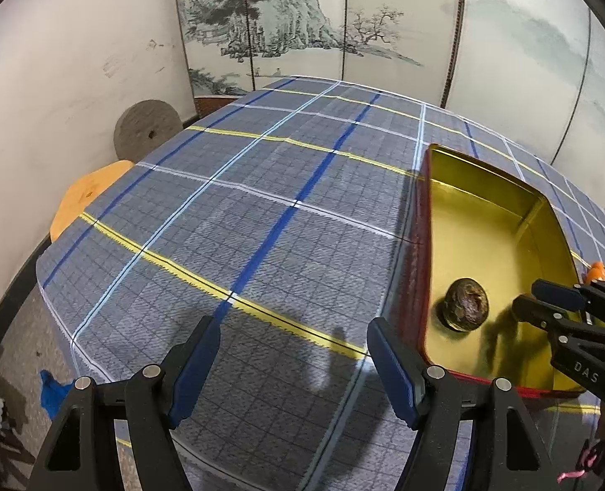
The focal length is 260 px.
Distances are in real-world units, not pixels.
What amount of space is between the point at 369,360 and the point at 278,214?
14.5cm

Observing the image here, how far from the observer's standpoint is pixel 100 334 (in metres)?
0.14

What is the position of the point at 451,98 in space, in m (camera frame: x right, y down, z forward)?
(0.519, -0.509, 0.664)

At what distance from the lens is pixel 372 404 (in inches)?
5.12

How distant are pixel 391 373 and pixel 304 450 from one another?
0.08 m

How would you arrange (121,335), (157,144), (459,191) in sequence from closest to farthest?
(121,335) → (459,191) → (157,144)

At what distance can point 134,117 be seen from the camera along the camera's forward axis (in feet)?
3.45

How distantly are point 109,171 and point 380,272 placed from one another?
76.9cm

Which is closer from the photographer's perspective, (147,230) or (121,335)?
(121,335)

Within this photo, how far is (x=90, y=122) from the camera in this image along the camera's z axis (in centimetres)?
86.9

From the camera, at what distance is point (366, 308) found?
6.79 inches

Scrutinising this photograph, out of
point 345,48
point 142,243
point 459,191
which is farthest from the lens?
point 345,48

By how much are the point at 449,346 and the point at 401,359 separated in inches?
4.10

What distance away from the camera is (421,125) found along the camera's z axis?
0.38m

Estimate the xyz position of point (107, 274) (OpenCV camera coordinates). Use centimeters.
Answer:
(-17.7, 2.6, 18.2)

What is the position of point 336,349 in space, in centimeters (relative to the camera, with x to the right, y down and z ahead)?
(2.2, 6.7, 15.4)

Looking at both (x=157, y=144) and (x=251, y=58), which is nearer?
(x=251, y=58)

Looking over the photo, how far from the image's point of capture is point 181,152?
12.08 inches

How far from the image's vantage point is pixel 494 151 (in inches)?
13.97

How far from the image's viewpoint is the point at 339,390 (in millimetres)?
137

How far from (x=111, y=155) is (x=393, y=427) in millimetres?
1608

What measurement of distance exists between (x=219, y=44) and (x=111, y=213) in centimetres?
134.6

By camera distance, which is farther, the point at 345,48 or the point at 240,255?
the point at 345,48
